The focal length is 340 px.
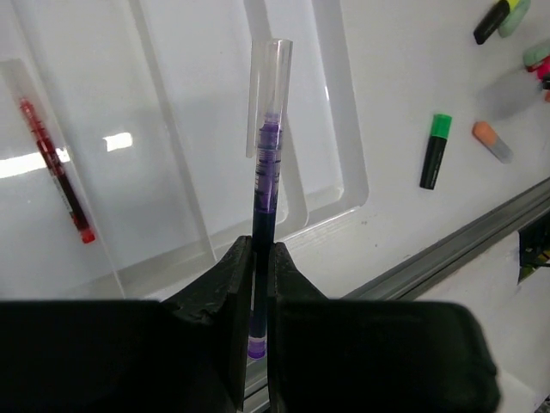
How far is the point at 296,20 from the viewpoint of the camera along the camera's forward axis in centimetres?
34.3

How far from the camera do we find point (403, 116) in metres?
0.442

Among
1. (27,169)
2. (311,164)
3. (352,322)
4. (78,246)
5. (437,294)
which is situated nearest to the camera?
(352,322)

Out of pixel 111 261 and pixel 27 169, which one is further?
pixel 111 261

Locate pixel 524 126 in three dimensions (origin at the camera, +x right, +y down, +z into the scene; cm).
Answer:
(44.8, -15.0, 59.9)

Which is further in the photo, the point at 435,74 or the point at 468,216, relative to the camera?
the point at 468,216

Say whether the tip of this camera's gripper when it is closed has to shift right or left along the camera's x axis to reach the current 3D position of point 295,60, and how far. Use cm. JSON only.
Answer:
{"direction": "right", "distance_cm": 2.7}

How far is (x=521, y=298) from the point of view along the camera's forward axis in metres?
0.686

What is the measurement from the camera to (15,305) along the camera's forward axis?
34 mm

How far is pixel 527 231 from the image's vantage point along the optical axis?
2.123 feet

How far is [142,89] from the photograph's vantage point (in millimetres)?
280

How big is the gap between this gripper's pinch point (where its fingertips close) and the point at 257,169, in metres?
0.038

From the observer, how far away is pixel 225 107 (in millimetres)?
318

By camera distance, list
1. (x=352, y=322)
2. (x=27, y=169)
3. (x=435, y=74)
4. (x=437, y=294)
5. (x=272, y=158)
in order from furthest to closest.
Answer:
(x=437, y=294), (x=435, y=74), (x=27, y=169), (x=272, y=158), (x=352, y=322)

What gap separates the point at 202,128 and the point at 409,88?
289mm

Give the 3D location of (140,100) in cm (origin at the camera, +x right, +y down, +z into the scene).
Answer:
(-11.2, -9.1, 28.1)

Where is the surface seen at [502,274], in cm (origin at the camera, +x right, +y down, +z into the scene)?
(42.6, 12.2, 62.6)

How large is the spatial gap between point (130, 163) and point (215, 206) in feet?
0.282

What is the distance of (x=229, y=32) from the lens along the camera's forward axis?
0.309 m

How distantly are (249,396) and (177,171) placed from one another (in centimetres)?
26.0

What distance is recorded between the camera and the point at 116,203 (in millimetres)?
283

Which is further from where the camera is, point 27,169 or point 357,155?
point 357,155

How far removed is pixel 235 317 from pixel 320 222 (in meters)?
0.288

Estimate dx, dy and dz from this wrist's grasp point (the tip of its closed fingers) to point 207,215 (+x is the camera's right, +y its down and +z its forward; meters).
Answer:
(-0.059, -0.011, 0.175)

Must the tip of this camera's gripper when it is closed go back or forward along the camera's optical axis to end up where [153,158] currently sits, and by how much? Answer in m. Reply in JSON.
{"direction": "forward", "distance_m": 0.143}

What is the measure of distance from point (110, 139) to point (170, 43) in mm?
97

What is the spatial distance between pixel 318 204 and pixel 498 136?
0.360 meters
